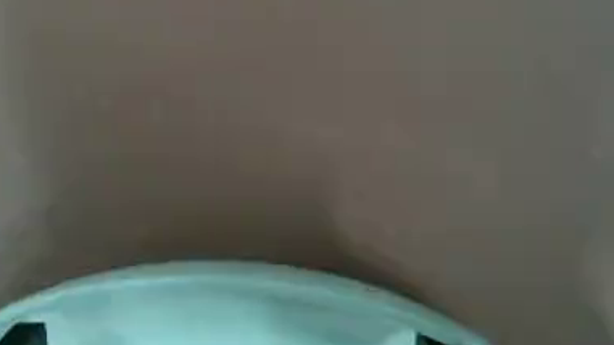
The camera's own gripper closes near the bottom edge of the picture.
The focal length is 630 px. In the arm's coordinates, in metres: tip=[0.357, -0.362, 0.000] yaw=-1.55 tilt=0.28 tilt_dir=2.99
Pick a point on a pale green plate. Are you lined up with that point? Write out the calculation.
Pale green plate: pixel (226, 340)
Where the gripper would land: (235, 334)
Offset right in the picture ≈ -0.001 m
Offset up in the picture ≈ 0.002 m
Picture right, in the arm's axes = (cos(yaw), sin(yaw)) = (cos(-1.55), sin(-1.55)) = (0.021, -1.000)
Picture up, in the arm's axes = (-sin(yaw), cos(yaw)) = (1.000, 0.021)
Move = offset right · picture right + offset up · picture up = -0.001 · (0.021, -1.000) + 0.002 · (1.000, 0.021) = (0.002, 0.001) m
New position = tip + move = (0.357, -0.362) + (0.002, 0.001) = (0.359, -0.361) m
Length of the move = √(0.002² + 0.001²) = 0.002 m
Lined up (within 0.02 m)? 0.002 < 0.02, so yes
